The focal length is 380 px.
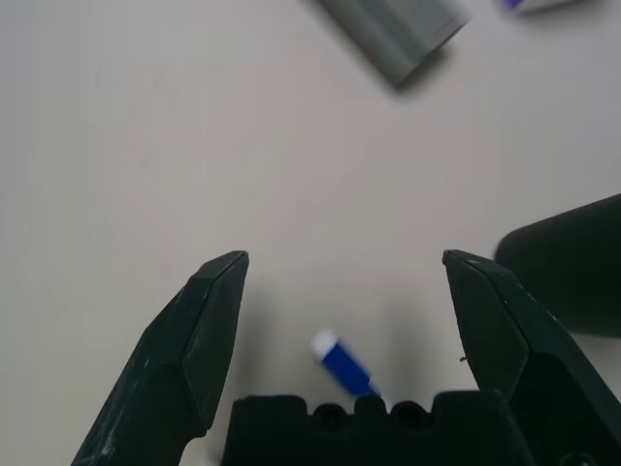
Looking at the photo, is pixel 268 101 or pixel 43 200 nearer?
pixel 43 200

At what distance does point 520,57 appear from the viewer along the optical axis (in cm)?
26.6

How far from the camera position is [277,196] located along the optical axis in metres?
0.186

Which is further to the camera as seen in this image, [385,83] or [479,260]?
[385,83]

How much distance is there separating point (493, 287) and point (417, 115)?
0.513 ft

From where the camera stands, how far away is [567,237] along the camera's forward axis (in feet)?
0.572

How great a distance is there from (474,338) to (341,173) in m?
0.119

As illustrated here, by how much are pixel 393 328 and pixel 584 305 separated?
8.4 centimetres

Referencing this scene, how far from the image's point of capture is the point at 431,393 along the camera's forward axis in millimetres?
190

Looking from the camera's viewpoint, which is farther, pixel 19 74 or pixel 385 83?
pixel 385 83

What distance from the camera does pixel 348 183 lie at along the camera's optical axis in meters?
0.201

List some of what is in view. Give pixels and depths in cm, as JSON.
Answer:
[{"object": "cup", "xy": [572, 261], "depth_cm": 16.9}]

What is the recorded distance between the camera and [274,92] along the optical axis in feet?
0.651

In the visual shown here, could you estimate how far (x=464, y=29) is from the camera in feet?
0.834

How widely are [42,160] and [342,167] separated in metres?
0.136

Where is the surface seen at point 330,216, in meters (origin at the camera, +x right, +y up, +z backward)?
(0.013, 0.008, -0.193)

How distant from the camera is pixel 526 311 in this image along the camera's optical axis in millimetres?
86

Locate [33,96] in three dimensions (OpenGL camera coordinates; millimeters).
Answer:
(-116, 58, -161)
